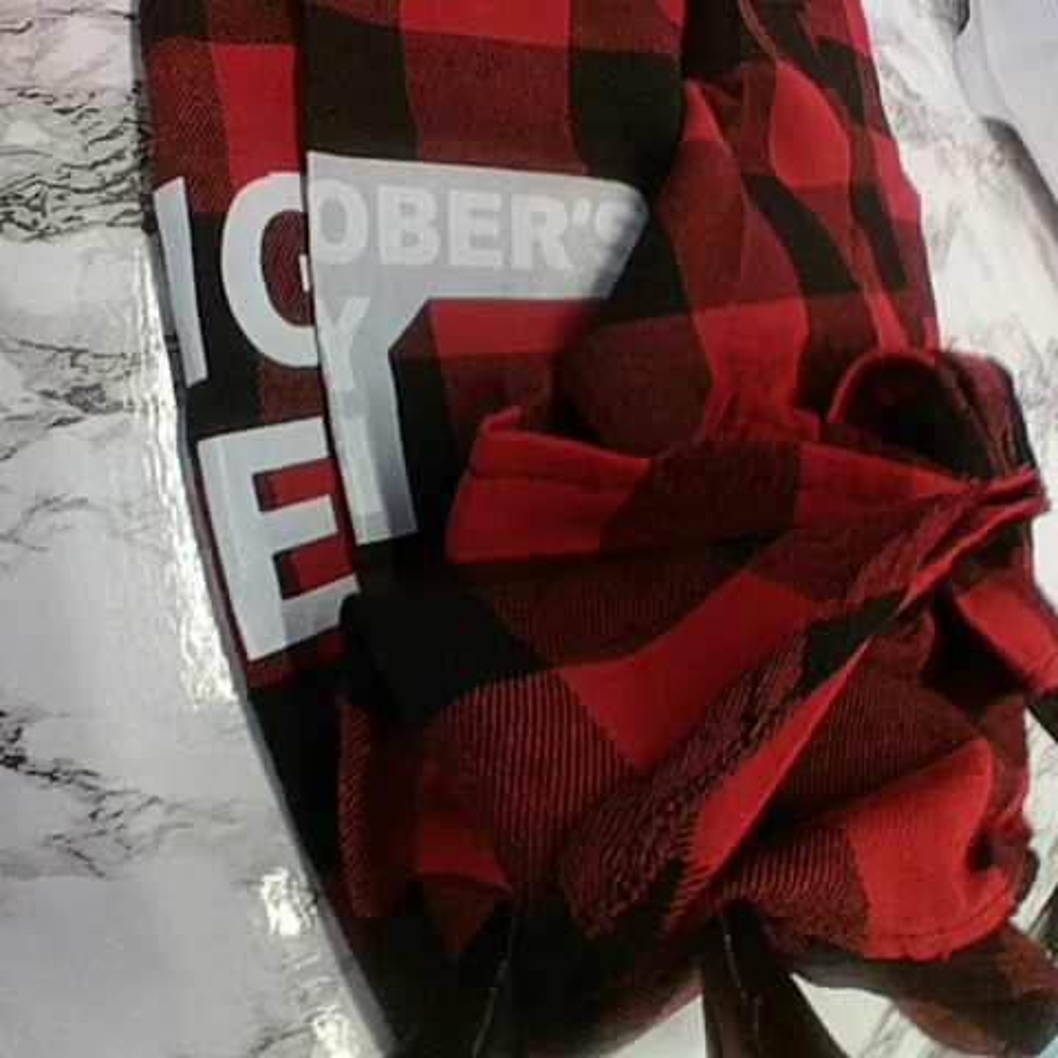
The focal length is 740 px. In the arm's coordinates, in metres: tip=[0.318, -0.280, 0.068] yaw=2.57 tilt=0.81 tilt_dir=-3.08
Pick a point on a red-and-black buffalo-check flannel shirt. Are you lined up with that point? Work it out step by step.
Red-and-black buffalo-check flannel shirt: at (724, 640)
Spot straight below the gripper: (478, 849)
Gap right in the picture ~ 0.016 m
Gap up in the picture ~ 0.039 m
Picture right, in the arm's axes = (cos(yaw), sin(yaw)) = (cos(2.57), sin(2.57)) = (-0.841, 0.541)
Picture up, in the arm's axes = (-sin(yaw), cos(yaw)) = (-0.541, -0.841)
Move = gap right * picture right + gap up * picture up = 0.016 * (-0.841, 0.541) + 0.039 * (-0.541, -0.841) = (-0.035, -0.024) m
New position = tip + move = (0.318, -0.280) + (-0.035, -0.024) = (0.283, -0.304) m
Length of the move = sqrt((-0.035)**2 + (-0.024)**2) = 0.042 m
Lined up (within 0.02 m)? 0.042 >= 0.02, so no
